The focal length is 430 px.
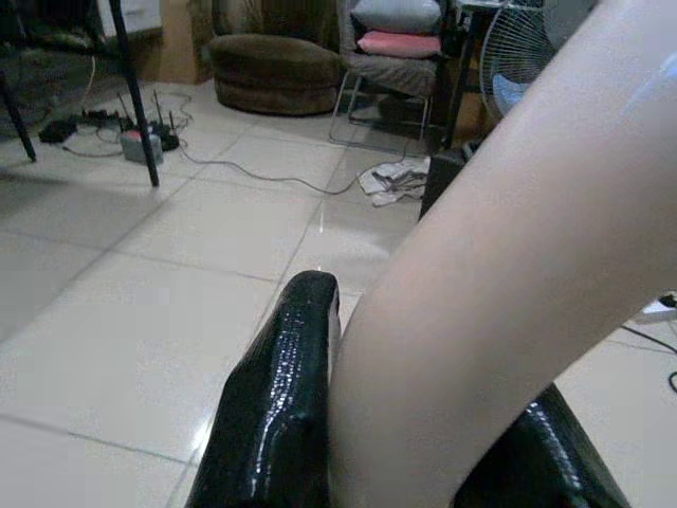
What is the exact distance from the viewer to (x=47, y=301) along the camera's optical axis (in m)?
0.971

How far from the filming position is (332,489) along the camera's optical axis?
63 millimetres

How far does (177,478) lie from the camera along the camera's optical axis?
70.5 cm

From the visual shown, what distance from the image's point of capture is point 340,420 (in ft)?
0.198

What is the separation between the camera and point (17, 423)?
0.765m

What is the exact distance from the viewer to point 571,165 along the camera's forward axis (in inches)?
2.08

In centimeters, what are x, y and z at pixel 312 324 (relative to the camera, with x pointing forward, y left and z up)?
(6.8, 0.4, -1.2)

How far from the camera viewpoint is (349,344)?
0.062 m

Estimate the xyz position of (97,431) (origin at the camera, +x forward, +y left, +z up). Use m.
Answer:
(0.760, 0.431, -0.323)

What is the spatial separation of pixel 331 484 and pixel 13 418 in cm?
95.9

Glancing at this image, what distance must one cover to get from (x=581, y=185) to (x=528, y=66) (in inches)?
40.26

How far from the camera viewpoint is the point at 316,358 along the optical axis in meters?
0.062

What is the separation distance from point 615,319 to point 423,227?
29 millimetres

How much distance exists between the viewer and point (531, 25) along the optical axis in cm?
88.9

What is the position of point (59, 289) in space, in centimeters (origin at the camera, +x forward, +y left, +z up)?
(100.0, 65.7, -9.3)

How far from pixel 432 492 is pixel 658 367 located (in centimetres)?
110.2

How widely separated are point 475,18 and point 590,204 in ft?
3.801

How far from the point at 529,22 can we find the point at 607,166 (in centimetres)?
102.2
